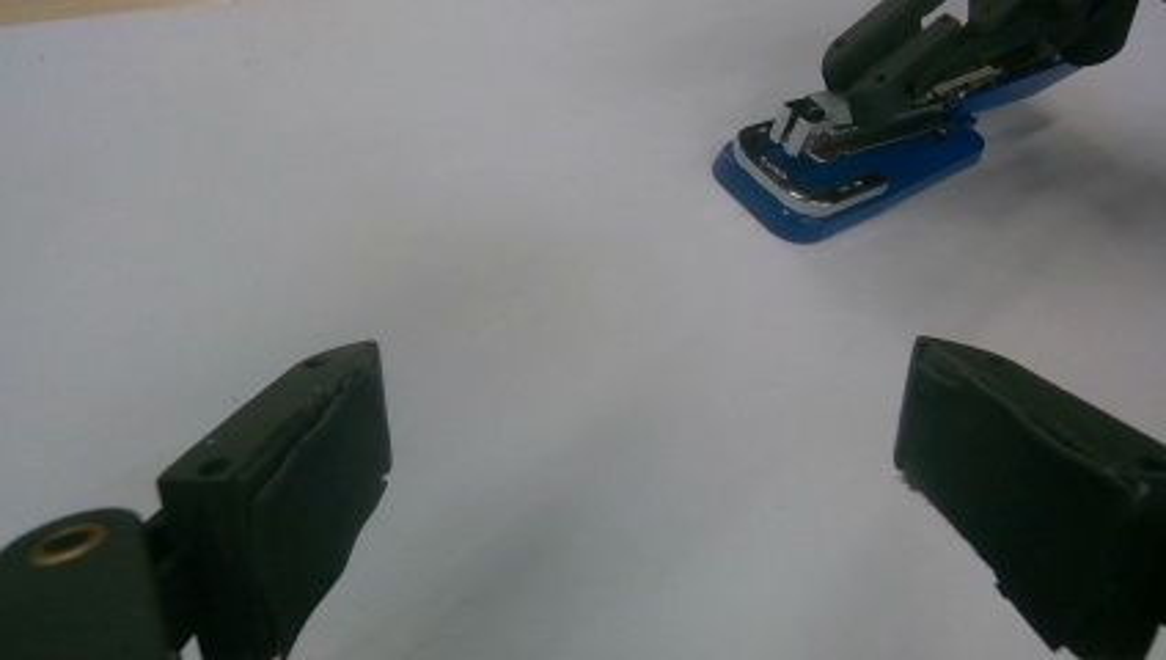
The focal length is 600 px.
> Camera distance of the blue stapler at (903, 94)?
~22.2 cm
